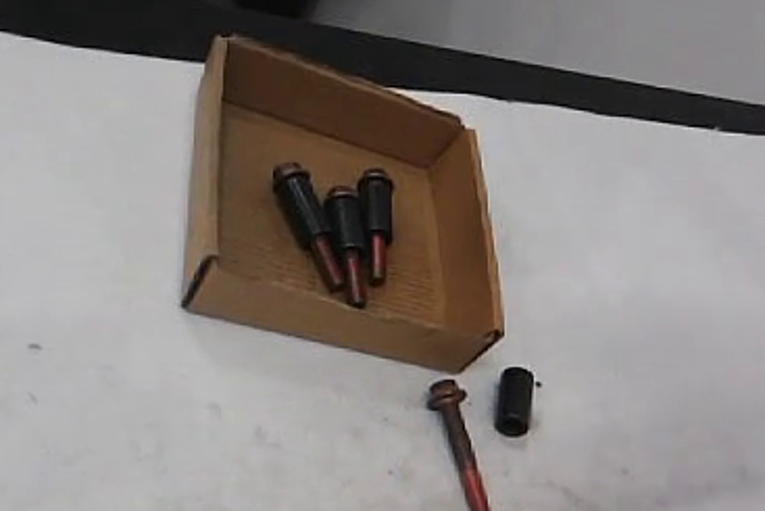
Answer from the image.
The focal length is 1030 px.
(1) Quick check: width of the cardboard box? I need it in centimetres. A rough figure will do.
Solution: Just about 16 centimeters.
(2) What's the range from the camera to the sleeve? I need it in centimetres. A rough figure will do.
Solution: Roughly 52 centimeters from the viewpoint.
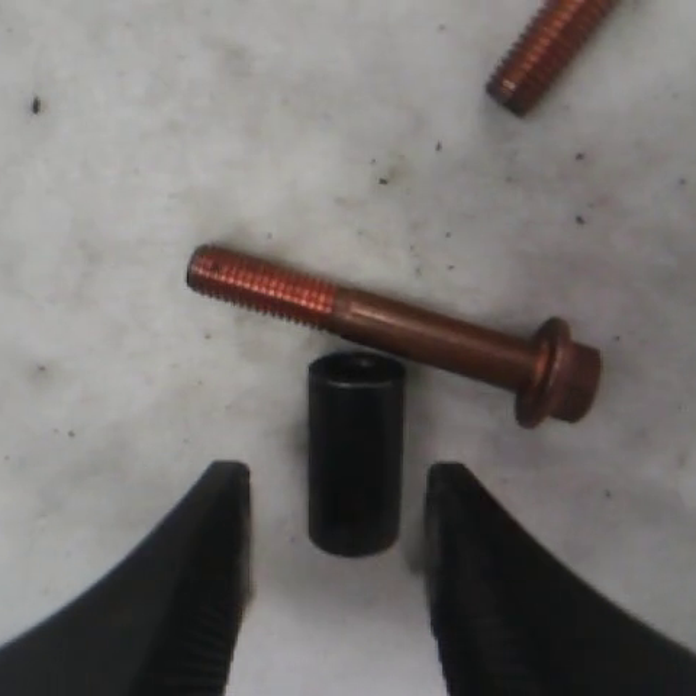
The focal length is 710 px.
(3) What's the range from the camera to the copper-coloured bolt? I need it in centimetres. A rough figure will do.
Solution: Roughly 12 centimeters from the viewpoint.
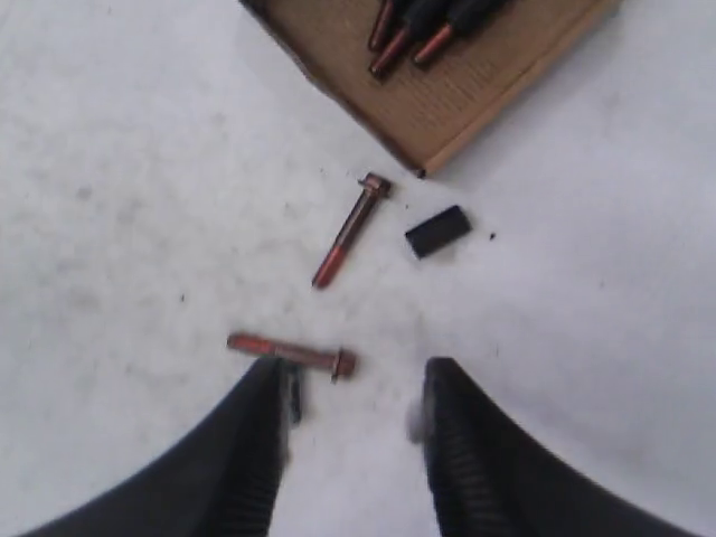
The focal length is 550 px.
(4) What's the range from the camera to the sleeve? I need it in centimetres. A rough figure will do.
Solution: Roughly 29 centimeters from the viewpoint.
